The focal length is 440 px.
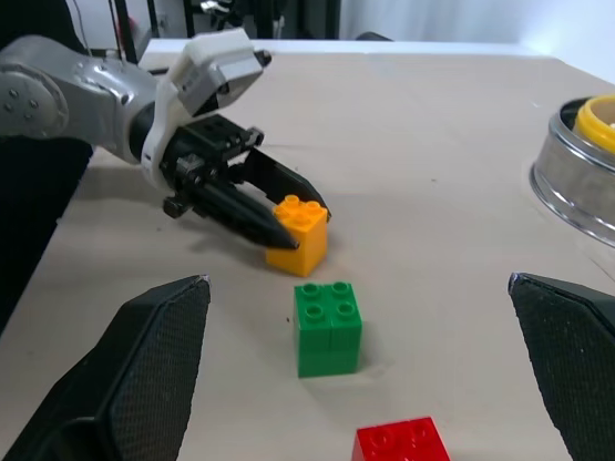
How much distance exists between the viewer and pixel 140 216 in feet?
1.043

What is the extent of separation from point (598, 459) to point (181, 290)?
7.8 centimetres

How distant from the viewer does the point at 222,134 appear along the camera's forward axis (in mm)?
281

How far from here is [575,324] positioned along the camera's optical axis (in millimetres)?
76

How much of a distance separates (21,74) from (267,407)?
0.246 metres

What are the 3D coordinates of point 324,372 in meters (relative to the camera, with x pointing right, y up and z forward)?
(0.008, -0.072, 0.218)

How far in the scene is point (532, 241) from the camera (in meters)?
0.323

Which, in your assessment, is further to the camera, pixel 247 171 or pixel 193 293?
pixel 247 171

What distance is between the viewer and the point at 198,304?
3.67 inches

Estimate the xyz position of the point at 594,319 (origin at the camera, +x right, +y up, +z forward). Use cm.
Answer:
(4.8, -1.5, 7.1)

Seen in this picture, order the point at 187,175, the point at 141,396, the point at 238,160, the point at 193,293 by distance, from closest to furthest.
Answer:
the point at 141,396, the point at 193,293, the point at 187,175, the point at 238,160

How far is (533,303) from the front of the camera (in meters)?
0.089

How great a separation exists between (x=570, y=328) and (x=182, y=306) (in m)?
0.072

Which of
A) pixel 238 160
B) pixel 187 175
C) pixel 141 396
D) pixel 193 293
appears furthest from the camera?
pixel 238 160

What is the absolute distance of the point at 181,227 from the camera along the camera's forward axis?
30.9 centimetres

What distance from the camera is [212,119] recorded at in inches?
11.37

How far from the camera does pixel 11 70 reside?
272 mm

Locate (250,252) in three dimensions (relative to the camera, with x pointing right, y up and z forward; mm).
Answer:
(-37, -14, 290)

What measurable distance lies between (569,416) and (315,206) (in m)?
0.214

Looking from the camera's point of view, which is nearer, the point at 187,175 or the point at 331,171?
the point at 187,175

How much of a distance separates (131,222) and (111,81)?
0.094 metres

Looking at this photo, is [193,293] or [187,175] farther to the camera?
[187,175]

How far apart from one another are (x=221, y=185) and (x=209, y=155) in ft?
0.063
